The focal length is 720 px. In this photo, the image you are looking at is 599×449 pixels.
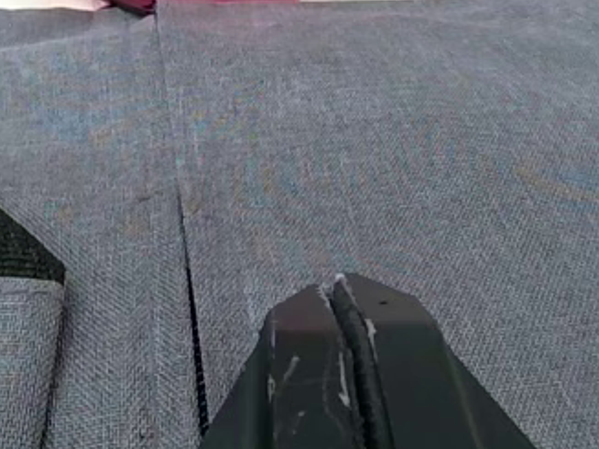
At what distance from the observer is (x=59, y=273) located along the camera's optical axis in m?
0.111

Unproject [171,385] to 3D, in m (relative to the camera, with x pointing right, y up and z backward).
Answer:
(-0.018, -0.023, -0.100)

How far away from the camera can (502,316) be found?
110 mm

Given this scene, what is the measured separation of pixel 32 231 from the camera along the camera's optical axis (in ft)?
0.413

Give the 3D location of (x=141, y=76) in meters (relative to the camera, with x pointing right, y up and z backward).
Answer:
(-0.036, 0.034, -0.165)

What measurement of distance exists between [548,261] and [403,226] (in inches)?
0.95

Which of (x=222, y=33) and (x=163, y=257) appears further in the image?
(x=222, y=33)

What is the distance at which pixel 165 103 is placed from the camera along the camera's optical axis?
0.154 m

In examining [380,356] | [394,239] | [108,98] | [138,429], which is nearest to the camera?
[380,356]

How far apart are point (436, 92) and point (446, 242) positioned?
0.048 meters

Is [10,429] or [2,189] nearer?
[10,429]

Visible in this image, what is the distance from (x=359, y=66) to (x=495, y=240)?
6.1cm

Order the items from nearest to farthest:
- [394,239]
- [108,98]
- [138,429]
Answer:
[138,429], [394,239], [108,98]

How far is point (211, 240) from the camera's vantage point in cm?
12.1

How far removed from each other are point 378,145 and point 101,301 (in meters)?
0.061

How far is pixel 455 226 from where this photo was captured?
12.5 cm

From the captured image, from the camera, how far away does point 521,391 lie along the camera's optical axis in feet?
0.326

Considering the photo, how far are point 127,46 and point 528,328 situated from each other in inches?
4.63

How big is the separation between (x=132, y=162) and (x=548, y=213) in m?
0.077

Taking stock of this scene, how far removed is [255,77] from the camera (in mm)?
162

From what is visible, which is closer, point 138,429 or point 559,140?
point 138,429

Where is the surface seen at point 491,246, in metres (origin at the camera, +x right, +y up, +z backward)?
(0.032, -0.004, -0.122)

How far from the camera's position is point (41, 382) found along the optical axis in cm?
9.6
